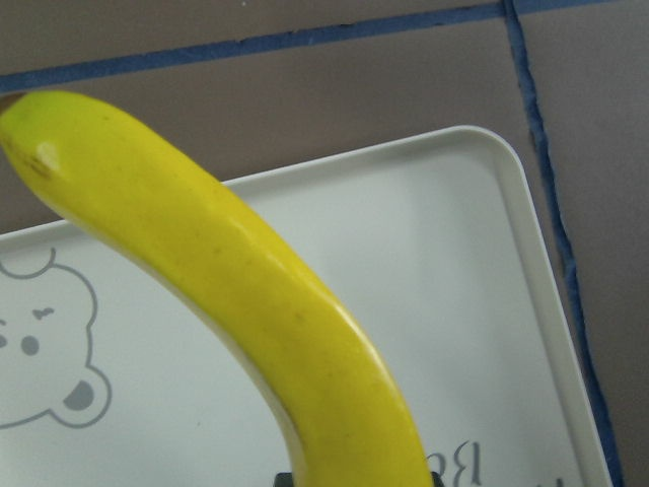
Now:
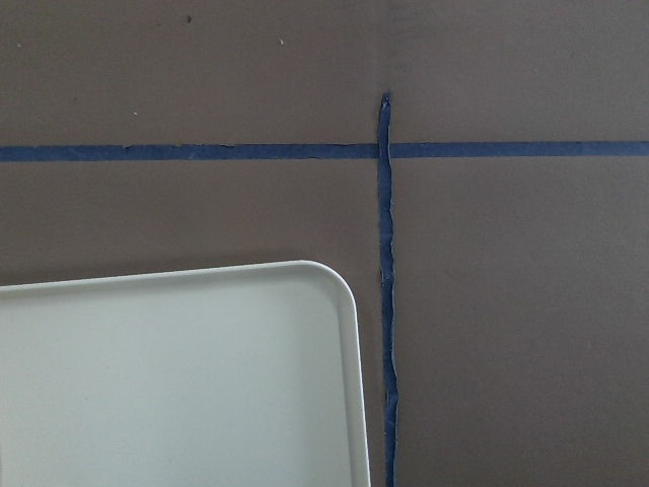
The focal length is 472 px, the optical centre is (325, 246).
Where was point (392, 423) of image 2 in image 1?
[576, 294]
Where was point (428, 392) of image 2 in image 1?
[605, 254]
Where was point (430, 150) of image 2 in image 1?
[555, 0]
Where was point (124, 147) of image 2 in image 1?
[239, 41]
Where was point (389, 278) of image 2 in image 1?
[542, 139]
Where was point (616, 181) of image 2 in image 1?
out of view
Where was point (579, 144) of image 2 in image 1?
out of view
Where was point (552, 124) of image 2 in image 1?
out of view
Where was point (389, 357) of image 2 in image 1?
[559, 224]
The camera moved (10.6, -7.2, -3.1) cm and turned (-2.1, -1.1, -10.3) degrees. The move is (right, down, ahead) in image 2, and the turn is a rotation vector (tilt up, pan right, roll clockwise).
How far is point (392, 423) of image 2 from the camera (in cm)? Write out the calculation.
Same point in image 1: (576, 294)
Lens distortion: small
With the camera's turn undone = (576, 294) rotated by (2.1, 1.1, 10.3) degrees = (575, 322)
Shift in x = 575 - 392 = 183 px
Pixels from centre = 575 - 325 = 250 px
Depth = (focal length · move right - pixels from centre · move ahead) / shift = (472 · 10.6 - 250 · (-3.1)) / 183 = (5003.2 - (-775)) / 183 = 5778.2 / 183 = 31.6 cm
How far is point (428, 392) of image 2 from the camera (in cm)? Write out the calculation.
Same point in image 1: (605, 254)
Lens distortion: small
With the camera's turn undone = (605, 254) rotated by (2.1, 1.1, 10.3) degrees = (612, 288)
Shift in x = 612 - 428 = 184 px
Pixels from centre = 612 - 325 = 287 px
Depth = (focal length · move right - pixels from centre · move ahead) / shift = (472 · 10.6 - 287 · (-3.1)) / 184 = (5003.2 - (-889.7)) / 184 = 5892.9 / 184 = 32.0 cm
